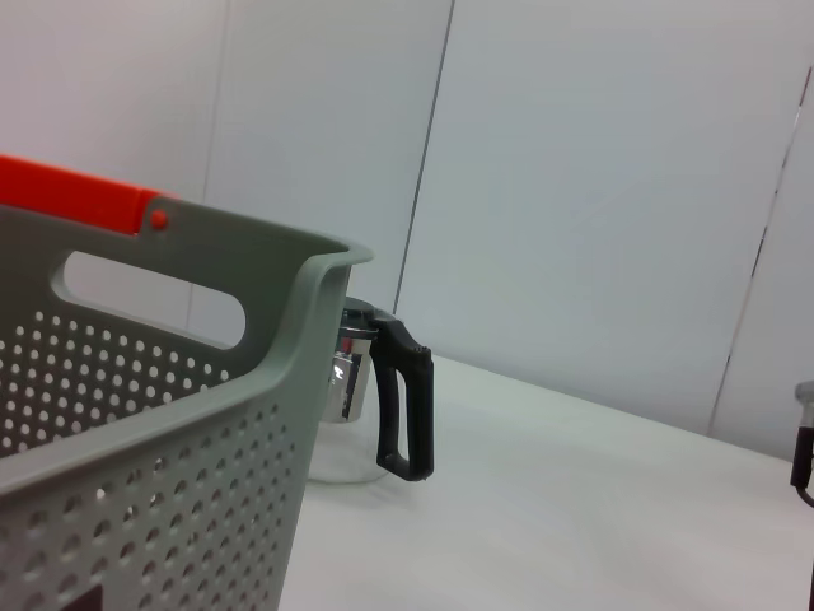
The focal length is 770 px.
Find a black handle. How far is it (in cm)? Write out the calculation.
Location: (394, 350)
Opposite edges: (399, 321), (409, 480)
Apparent size = sqrt((409 - 399)^2 + (480 - 321)^2) = 159 px
True size: about 10.8 cm
Distance = focal length * true size / apparent size = 770 * 10.8 / 159 = 52.3 cm
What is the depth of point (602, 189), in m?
0.856
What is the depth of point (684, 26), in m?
0.802
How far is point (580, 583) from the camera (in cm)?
47.3
